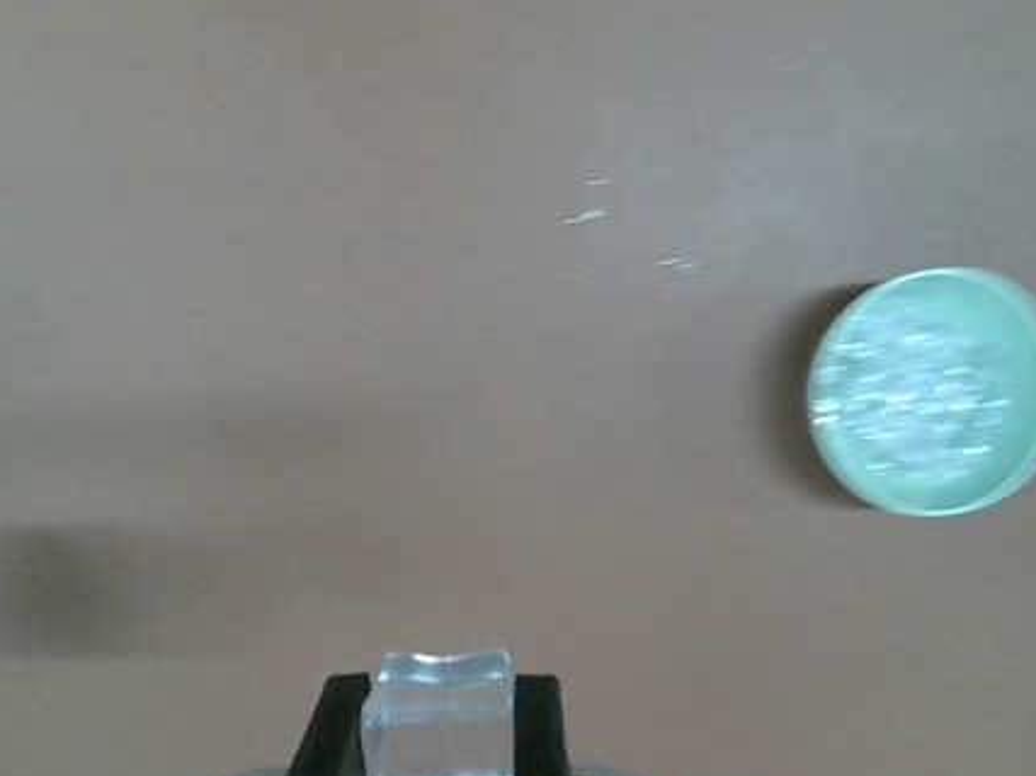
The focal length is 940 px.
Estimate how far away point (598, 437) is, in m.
0.558
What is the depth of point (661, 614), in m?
0.568
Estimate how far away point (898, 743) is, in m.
0.577
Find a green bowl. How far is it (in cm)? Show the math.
Location: (942, 374)
Edges: (940, 267), (940, 515)
Apparent size = 515 - 267 = 248 px
Real size: about 13.8 cm
Distance from the camera = focal length * real size / apparent size = 940 * 13.8 / 248 = 52.3 cm
